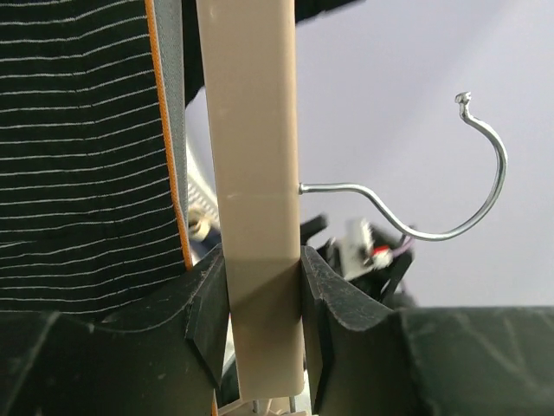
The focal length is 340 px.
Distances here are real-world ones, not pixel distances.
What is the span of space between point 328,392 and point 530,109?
801 mm

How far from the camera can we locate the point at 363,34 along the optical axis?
2.382ft

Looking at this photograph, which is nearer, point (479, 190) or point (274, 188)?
point (274, 188)

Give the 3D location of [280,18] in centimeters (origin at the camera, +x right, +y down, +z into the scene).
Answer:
(0.0, -5.5, 9.6)

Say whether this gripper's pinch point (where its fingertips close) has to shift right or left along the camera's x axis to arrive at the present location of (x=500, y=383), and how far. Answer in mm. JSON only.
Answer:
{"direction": "right", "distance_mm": 25}

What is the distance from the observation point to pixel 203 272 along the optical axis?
0.350 feet

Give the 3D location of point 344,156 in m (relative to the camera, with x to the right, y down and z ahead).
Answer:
(0.152, -0.131, 0.787)

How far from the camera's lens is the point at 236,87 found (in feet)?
0.336

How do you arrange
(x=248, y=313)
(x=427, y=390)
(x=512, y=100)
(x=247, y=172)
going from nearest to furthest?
(x=427, y=390) < (x=247, y=172) < (x=248, y=313) < (x=512, y=100)

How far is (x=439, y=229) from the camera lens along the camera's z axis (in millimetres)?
756

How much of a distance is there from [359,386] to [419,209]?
0.767 metres

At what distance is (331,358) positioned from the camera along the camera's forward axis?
66 millimetres

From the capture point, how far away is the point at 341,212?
81.0 centimetres

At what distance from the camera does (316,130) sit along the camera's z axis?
79.5 cm

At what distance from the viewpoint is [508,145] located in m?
0.686

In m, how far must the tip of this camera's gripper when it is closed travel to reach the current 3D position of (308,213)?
0.691

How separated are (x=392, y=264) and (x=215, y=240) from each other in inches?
11.23

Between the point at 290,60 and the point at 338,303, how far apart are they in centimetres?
7.1

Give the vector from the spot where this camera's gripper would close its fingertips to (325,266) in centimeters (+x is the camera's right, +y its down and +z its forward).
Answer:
(2.1, 0.1, -3.8)

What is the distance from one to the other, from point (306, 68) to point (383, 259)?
20.28 inches

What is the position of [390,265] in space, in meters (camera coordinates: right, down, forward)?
(0.156, 0.074, 0.475)

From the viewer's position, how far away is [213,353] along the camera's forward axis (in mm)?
108

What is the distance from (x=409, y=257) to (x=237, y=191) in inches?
16.46

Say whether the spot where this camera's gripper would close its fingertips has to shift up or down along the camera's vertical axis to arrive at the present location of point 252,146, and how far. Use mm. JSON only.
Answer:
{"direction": "up", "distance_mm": 37}

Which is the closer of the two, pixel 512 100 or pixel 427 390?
pixel 427 390

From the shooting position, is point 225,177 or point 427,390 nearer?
point 427,390

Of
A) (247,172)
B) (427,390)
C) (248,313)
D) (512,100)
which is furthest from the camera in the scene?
(512,100)
